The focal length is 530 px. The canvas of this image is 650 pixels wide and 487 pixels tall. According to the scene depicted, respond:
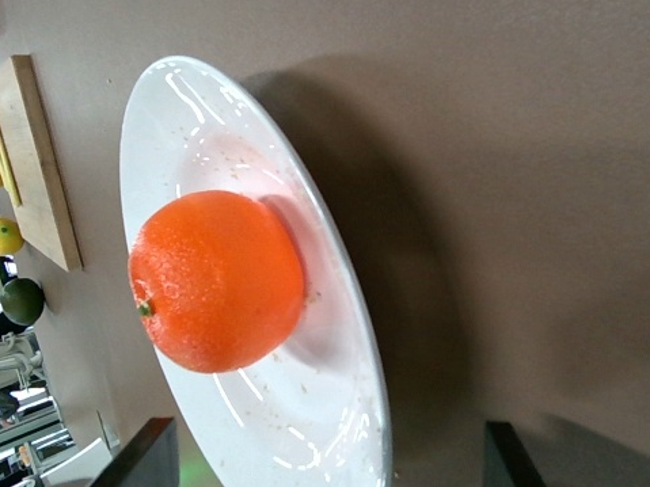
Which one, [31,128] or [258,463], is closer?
[258,463]

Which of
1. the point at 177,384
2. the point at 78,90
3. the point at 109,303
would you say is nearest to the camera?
the point at 177,384

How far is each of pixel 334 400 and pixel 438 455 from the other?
51 millimetres

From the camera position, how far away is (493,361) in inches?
6.22

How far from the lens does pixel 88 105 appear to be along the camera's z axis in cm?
44.4

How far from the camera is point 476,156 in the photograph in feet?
0.475

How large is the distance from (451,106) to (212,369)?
13.2 centimetres

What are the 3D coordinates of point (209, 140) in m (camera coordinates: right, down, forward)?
(-0.050, -0.046, 0.237)

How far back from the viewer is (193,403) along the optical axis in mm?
314

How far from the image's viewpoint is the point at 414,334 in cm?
18.5

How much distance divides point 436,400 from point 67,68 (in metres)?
0.437

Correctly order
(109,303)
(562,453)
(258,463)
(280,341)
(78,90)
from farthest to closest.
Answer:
1. (109,303)
2. (78,90)
3. (258,463)
4. (280,341)
5. (562,453)

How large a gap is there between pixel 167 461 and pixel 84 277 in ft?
1.791

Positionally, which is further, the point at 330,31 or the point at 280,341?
the point at 280,341

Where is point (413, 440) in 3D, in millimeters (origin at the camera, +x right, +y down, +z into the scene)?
(34, 76, 201)

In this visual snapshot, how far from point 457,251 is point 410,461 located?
0.317 ft

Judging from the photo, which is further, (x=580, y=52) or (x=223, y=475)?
(x=223, y=475)

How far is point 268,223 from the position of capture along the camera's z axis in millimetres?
206

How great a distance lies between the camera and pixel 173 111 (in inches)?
9.29

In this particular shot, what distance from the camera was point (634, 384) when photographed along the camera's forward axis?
123 mm

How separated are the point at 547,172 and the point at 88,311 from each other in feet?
2.163

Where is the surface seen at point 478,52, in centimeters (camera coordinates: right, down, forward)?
(4.1, -5.1, 13.6)

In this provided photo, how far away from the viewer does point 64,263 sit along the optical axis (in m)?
0.637
